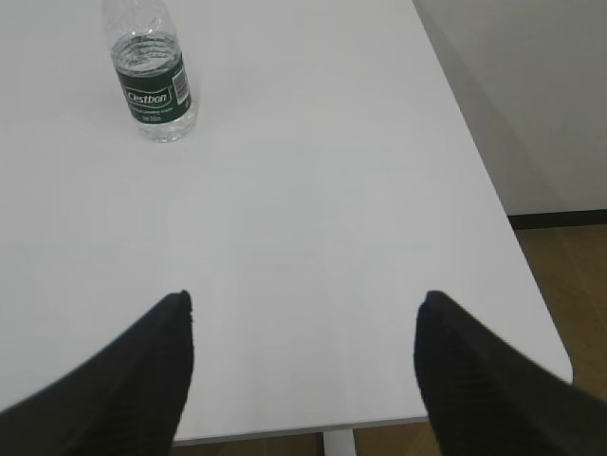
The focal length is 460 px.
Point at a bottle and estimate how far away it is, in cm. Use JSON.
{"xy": [152, 80], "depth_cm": 40.3}
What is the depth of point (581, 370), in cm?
114.2
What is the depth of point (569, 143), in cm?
104.2
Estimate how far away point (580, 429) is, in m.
0.066
